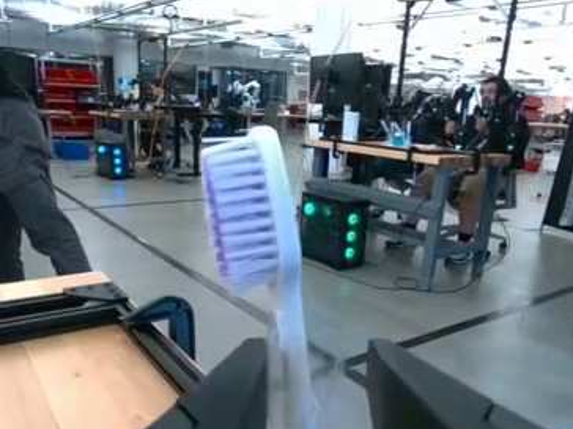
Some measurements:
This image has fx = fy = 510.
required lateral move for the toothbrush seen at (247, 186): Left
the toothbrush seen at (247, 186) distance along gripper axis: 1 cm
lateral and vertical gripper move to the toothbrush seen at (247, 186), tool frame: Left by 2 cm and up by 4 cm
